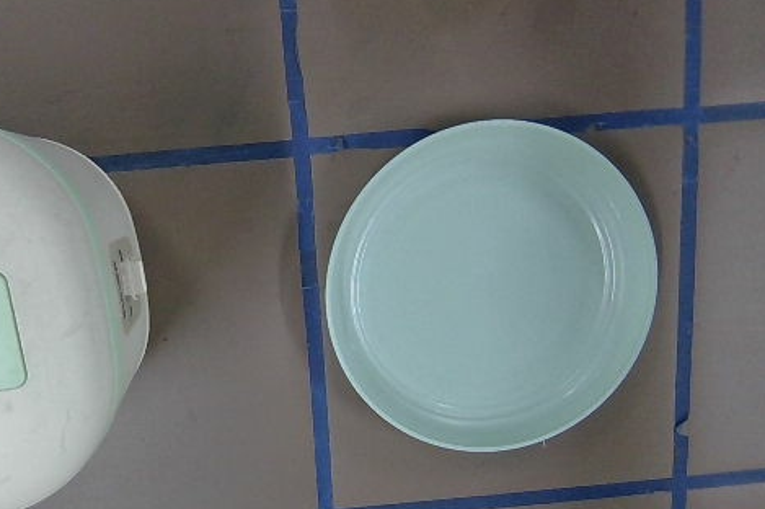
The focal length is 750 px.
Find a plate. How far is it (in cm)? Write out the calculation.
Position in the image: (493, 283)
Endpoints: (327, 286), (656, 286)
Size in pixels = 656 - 327 = 329 px
Physical size: about 20.0 cm
Distance = focal length * physical size / size in pixels = 750 * 20.0 / 329 = 45.6 cm
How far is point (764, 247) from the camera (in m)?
0.475
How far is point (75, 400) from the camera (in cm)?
29.3
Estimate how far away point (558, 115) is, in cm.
45.3
